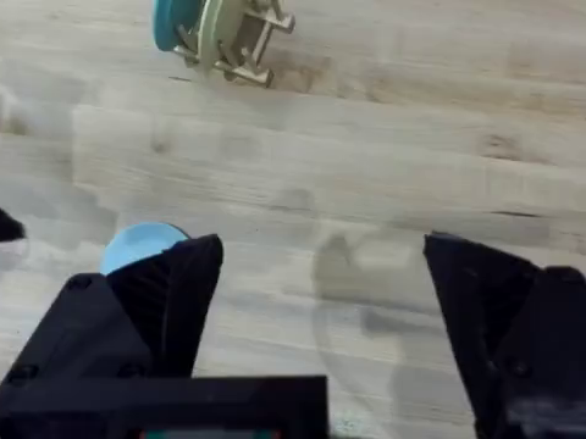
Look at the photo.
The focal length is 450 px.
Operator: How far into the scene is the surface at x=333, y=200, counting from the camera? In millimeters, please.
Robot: The surface at x=333, y=200 sits about 497 millimeters away.
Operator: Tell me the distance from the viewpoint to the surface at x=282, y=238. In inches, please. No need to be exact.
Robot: The camera is 20 inches from the surface at x=282, y=238.
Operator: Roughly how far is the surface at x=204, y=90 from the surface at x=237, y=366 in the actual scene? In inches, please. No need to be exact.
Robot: About 12 inches apart.
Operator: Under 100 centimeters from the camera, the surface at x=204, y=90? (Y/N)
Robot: Y
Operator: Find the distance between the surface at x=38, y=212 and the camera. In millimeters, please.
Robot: It's 539 millimeters away.
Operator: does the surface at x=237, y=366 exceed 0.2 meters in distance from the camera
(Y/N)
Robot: Y
